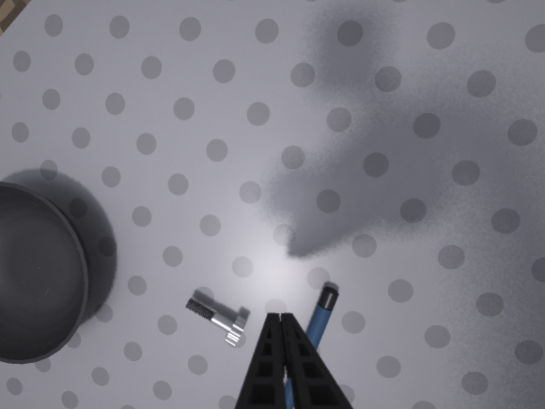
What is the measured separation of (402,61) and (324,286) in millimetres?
153

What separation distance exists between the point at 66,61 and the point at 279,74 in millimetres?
162

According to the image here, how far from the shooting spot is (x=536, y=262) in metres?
0.176

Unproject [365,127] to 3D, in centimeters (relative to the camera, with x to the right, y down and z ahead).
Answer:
(6.0, -5.0, 18.2)

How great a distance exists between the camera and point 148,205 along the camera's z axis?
0.662ft

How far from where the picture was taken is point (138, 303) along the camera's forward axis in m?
0.208

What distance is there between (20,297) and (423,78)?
1.112 ft

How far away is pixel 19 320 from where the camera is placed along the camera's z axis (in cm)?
20.9

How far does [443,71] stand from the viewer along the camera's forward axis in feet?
0.575

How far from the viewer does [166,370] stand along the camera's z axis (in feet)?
0.685

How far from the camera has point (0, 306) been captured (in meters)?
0.211

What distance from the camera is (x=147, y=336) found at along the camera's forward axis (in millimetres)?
209

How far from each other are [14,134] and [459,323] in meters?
0.353

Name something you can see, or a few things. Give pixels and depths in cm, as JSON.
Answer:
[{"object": "bowl", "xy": [20, 274], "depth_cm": 21.3}, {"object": "pen", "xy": [315, 331], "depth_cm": 18.3}, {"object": "bolt", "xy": [219, 321], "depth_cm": 18.8}]

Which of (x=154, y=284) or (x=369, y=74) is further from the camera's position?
(x=154, y=284)

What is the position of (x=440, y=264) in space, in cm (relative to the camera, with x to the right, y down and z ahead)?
(10.8, 3.9, 18.2)
